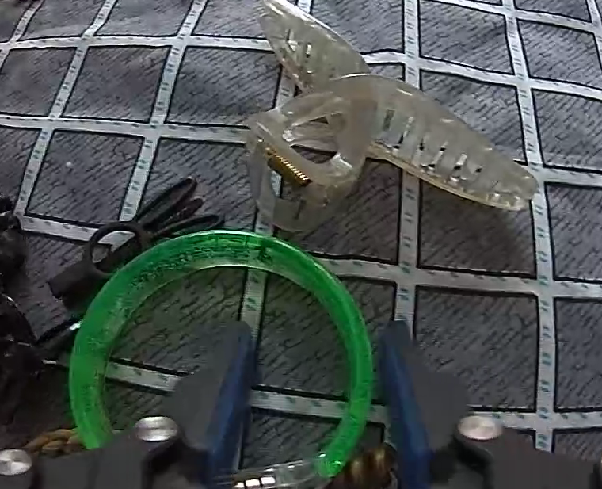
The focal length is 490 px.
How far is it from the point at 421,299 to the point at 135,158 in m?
0.099

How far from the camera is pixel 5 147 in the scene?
0.155 metres

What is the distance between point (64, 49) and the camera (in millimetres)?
170

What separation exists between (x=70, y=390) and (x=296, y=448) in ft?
0.201

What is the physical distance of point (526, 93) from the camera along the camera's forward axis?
0.158 metres

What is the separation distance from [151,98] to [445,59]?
10.6 centimetres

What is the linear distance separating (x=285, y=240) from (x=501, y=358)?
70 mm

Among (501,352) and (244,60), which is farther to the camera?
(244,60)

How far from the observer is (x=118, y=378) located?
0.413 ft

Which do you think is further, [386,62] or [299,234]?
[386,62]

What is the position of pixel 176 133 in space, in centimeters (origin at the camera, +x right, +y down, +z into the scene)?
(-4.1, -3.6, 15.4)

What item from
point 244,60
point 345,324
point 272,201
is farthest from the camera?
point 244,60

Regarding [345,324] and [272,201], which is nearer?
[345,324]

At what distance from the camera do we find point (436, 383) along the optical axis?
9.2cm

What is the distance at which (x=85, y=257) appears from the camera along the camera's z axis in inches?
5.29

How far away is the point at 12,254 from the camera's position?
0.134 metres

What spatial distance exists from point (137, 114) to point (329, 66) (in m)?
0.070

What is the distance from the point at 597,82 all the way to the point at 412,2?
81 millimetres

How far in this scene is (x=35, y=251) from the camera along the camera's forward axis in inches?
5.52

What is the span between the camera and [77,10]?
0.180m

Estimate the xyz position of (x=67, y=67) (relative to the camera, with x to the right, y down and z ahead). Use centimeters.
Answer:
(-9.2, -6.8, 16.7)

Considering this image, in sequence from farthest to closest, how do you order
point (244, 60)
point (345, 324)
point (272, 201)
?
point (244, 60) → point (272, 201) → point (345, 324)

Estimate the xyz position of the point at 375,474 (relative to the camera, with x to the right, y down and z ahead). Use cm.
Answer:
(1.7, 5.5, 10.6)
